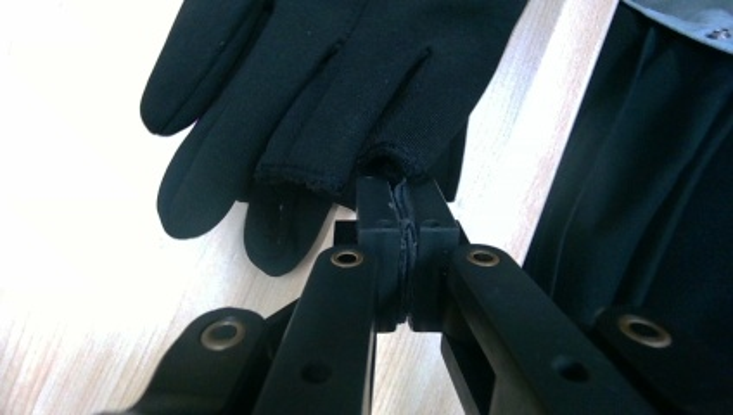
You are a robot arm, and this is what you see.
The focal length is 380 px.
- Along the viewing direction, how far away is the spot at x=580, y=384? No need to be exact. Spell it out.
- Five centimetres.
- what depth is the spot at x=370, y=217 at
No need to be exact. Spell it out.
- Nine centimetres.
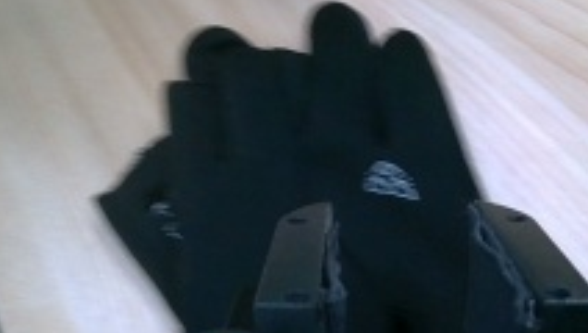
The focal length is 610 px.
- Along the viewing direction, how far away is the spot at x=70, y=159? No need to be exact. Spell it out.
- Twenty-four centimetres.
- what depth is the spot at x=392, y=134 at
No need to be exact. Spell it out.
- Twenty centimetres.
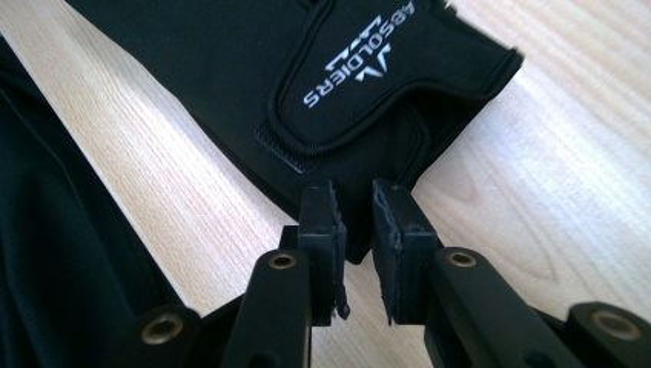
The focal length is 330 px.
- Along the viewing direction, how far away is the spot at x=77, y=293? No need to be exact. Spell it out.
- Seventeen centimetres.
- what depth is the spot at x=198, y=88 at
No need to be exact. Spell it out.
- Thirteen centimetres.
